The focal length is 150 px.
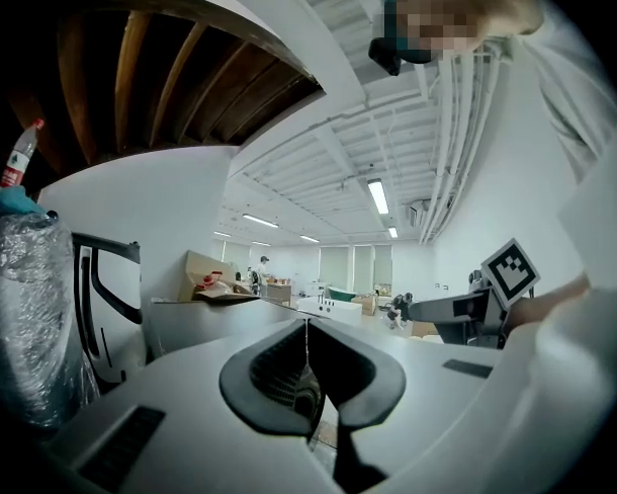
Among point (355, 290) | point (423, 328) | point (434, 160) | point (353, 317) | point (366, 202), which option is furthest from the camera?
point (355, 290)

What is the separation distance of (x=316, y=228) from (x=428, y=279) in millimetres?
4065

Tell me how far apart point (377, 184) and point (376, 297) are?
4.12 m

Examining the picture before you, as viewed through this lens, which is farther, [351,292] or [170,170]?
[351,292]

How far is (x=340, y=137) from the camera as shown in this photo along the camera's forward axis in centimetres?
157.6

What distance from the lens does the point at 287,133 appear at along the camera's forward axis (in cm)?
131.0

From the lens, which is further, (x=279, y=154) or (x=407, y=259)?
(x=407, y=259)

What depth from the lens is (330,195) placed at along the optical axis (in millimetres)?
3032

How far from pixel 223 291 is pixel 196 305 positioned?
46.1cm

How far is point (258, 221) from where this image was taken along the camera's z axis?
3.93 metres

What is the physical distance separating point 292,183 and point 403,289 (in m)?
4.69

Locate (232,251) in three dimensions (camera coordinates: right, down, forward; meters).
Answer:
(-2.719, 0.162, 5.102)

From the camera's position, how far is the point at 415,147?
4.909 ft

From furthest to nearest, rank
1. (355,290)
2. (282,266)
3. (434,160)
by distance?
(282,266) > (355,290) > (434,160)

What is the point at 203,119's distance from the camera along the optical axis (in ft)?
3.06

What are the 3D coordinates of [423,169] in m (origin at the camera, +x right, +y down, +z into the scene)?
(1.730, -1.161, 1.858)

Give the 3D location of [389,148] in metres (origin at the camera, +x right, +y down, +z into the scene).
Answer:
(1.030, -1.240, 1.611)

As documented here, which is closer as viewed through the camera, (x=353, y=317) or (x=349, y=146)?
(x=349, y=146)

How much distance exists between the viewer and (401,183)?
7.612 ft

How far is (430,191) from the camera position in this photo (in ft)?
7.77

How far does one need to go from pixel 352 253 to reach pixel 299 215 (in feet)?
8.68

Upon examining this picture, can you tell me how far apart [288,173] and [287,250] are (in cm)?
399.6

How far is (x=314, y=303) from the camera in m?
3.56
